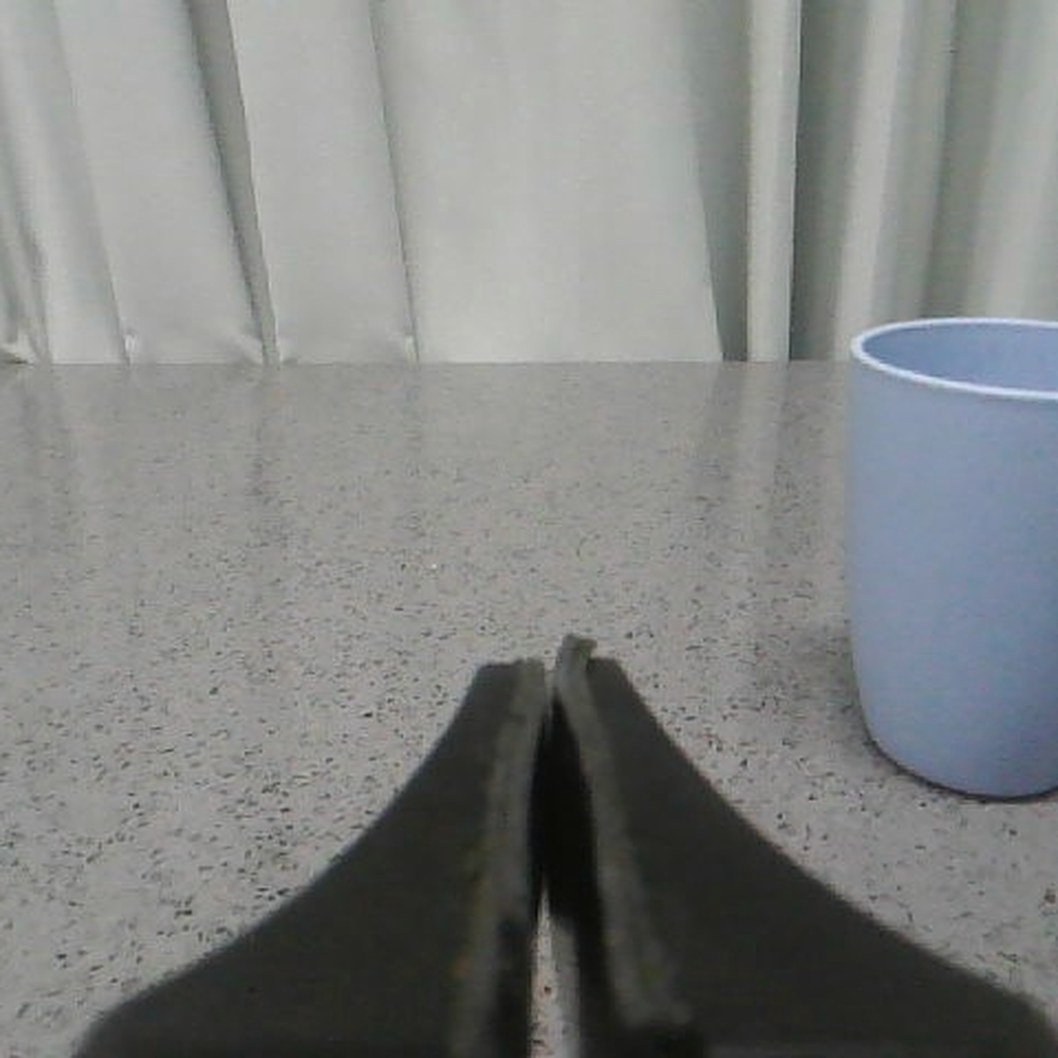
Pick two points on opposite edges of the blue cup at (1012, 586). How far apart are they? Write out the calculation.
Actual size ≈ 12.2 cm
Opposite edges: (990, 796), (1040, 320)
Apparent size = √((1040 - 990)² + (796 - 320)²) = 479 px
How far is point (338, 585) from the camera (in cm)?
38.0
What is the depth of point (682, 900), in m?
0.068
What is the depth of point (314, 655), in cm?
33.3
